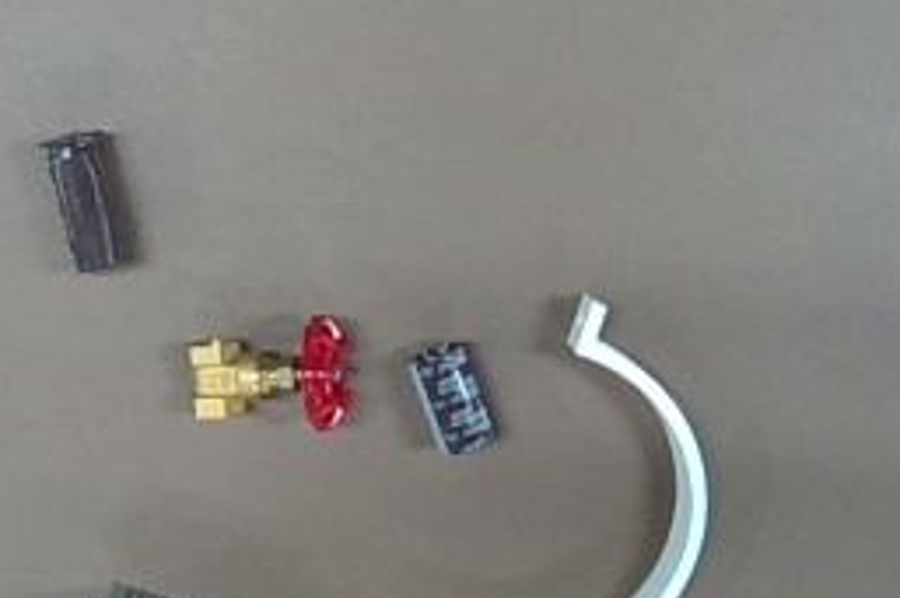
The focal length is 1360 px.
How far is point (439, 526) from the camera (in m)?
0.653
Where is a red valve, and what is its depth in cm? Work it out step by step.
Position in the image: (320, 372)
Endpoints: (323, 316), (323, 428)
Span in pixels = 428 − 316 = 112 px
Physical span ≈ 5.0 cm
Depth = focal length × physical span / span in pixels = 1360 × 5.0 / 112 = 60.7 cm
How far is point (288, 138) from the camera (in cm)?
63.4
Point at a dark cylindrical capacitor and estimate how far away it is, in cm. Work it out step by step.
Position in the image: (78, 155)
Endpoints: (74, 135), (106, 268)
Span in pixels = √((106 − 74)² + (268 − 135)²) = 137 px
Physical span ≈ 6.1 cm
Depth = focal length × physical span / span in pixels = 1360 × 6.1 / 137 = 60.6 cm
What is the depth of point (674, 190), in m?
0.642
